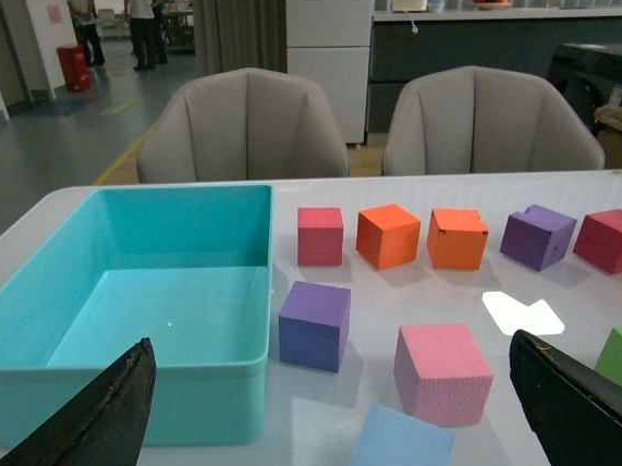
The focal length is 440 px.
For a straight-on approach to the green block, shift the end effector 28.8 cm right and 21.3 cm down.
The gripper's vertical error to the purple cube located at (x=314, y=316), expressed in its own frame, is 19.0 cm down.
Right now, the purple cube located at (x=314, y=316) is 30.5 cm from the gripper tips.
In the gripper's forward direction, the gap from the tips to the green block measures 20.1 cm.
